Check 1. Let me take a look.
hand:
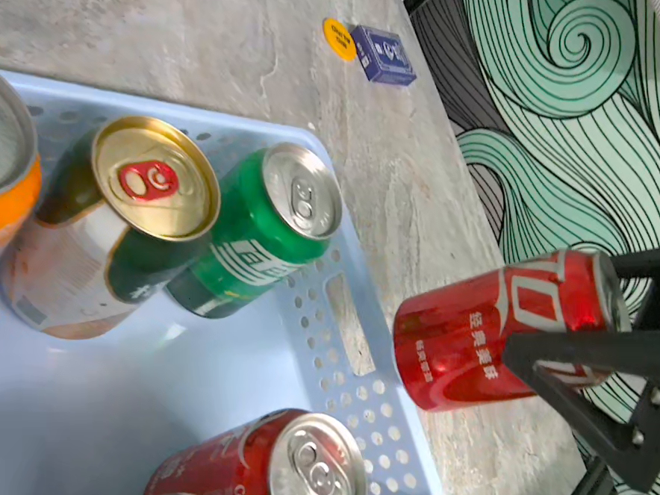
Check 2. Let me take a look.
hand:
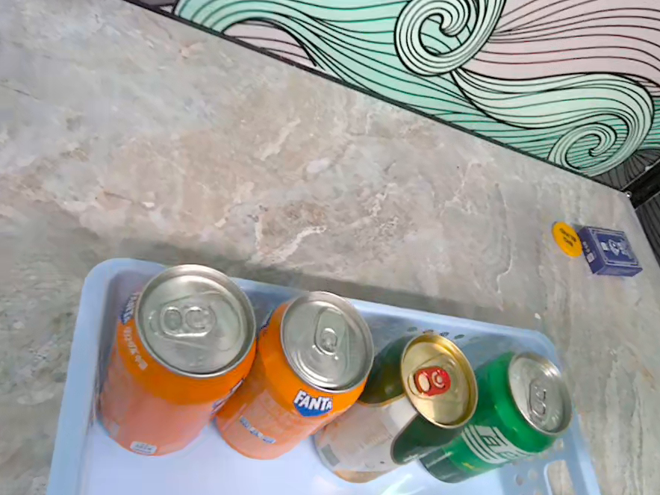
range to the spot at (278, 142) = 49.6 centimetres
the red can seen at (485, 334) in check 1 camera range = 24.1 centimetres
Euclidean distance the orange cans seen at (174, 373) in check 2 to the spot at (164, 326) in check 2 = 2.1 centimetres
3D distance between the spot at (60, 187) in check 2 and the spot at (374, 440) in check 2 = 27.2 centimetres
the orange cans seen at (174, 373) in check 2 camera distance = 22.1 centimetres
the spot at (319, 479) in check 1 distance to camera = 20.8 centimetres
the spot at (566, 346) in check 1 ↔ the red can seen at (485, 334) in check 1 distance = 4.2 centimetres
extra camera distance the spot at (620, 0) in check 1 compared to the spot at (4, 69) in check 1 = 32.9 centimetres
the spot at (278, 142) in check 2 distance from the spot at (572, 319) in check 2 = 38.0 centimetres
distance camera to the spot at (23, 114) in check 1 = 18.9 centimetres
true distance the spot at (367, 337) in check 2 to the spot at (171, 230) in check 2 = 19.3 centimetres
